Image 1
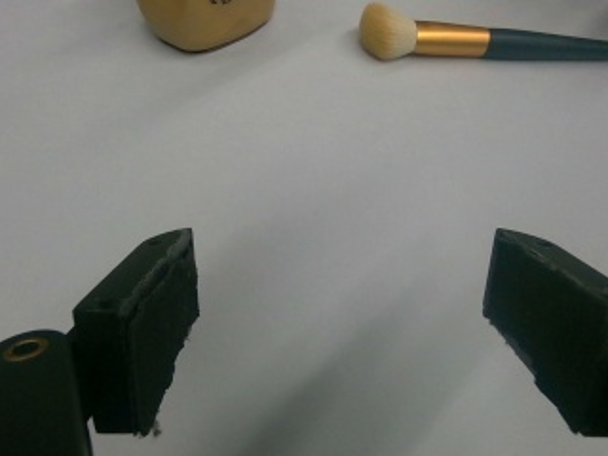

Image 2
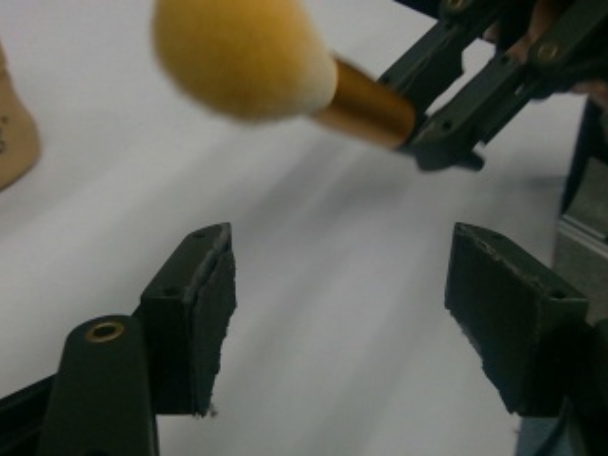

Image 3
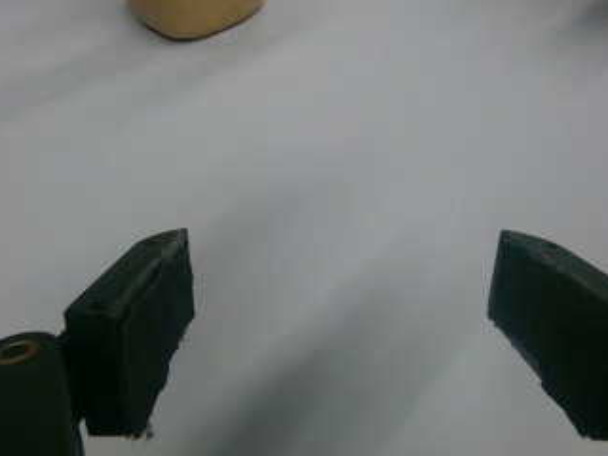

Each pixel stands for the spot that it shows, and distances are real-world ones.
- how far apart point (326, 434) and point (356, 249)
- 7.2cm
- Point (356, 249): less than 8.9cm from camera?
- No
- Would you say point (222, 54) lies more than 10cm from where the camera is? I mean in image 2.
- No
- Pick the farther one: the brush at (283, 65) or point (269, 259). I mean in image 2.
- Point (269, 259)
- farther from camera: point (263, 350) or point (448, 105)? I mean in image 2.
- Point (263, 350)
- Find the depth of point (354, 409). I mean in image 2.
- 18.6cm
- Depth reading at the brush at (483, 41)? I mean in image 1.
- 24.6cm
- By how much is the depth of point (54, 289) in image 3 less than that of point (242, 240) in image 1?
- 2.7cm
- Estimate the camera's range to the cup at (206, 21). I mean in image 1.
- 22.9cm
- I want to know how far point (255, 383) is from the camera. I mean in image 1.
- 14.8cm
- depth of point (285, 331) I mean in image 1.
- 15.9cm
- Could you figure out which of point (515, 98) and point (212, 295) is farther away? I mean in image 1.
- Point (515, 98)
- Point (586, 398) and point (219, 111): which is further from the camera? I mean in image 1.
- Point (219, 111)
